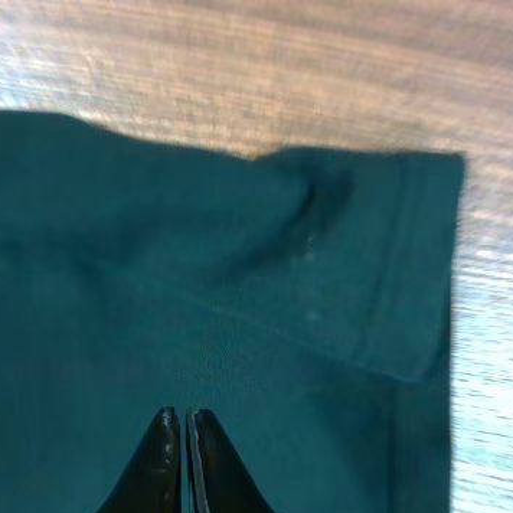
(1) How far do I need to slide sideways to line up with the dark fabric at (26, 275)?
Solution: Close to 2.3 inches to the left.
